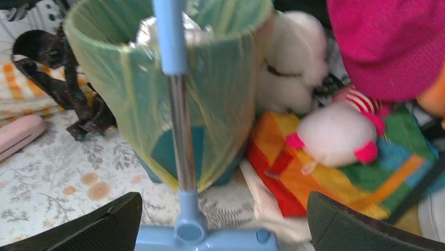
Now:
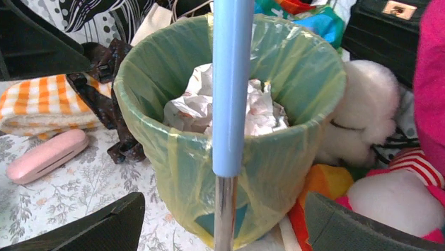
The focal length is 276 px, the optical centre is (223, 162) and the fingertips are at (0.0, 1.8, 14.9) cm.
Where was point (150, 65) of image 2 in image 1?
[97, 18]
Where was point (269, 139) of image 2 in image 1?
[207, 42]
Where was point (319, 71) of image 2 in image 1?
[251, 12]
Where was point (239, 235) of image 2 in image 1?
[202, 171]
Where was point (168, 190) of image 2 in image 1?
[127, 116]
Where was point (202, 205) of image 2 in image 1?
[160, 122]
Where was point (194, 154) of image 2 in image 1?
[147, 67]
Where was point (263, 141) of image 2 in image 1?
[203, 45]
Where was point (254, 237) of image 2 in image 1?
[216, 170]
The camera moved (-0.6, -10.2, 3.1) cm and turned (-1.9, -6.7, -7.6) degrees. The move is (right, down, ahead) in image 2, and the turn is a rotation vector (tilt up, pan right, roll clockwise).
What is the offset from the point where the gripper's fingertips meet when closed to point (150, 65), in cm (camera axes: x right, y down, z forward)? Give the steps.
In image 1: (97, 18)
Lens distortion: small
With the camera's turn undone = (97, 18) rotated by (1.9, 6.7, 7.6) degrees = (152, -1)
Shift in y = -1 − 65 = -66 px
Pixels from centre = -1 − 162 = -163 px
Depth = (focal length × move down − pixels from centre × move ahead) / shift = (276 × (-10.2) − (-163) × 3.1) / (-66) = (-2815.2 − (-505.3)) / (-66) = -2309.9 / (-66) = 35.0 cm
Right of the camera ≈ -9.4 cm
Down from the camera ≈ -12.4 cm
From the fingertips = (right, down, depth) − fingertips = (-9.4, -12.4, 35.0) − (0.0, 1.8, 14.9) = (-9.4, -14.2, 20.1) cm
Between the fingers? no
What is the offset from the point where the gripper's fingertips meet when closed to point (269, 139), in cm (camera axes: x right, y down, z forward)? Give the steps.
In image 1: (207, 42)
Lens distortion: small
With the camera's turn undone = (207, 42) rotated by (1.9, 6.7, 7.6) degrees = (256, 32)
Shift in y = 32 − 139 = -107 px
Pixels from centre = 32 − 162 = -130 px
Depth = (focal length × move down − pixels from centre × move ahead) / shift = (276 × (-10.2) − (-130) × 3.1) / (-107) = (-2815.2 − (-403)) / (-107) = -2412.2 / (-107) = 22.5 cm
Right of the camera = (x − centre x) × depth / focal length = (269 − 223) × 22.5 / 276 = 3.8 cm
Down from the camera = (y − centre y) × depth / focal length = (139 − 162) × 22.5 / 276 = -1.9 cm
From the fingertips = (right, down, depth) − fingertips = (3.8, -1.9, 22.5) − (0.0, 1.8, 14.9) = (3.8, -3.7, 7.6) cm
Between the fingers? no
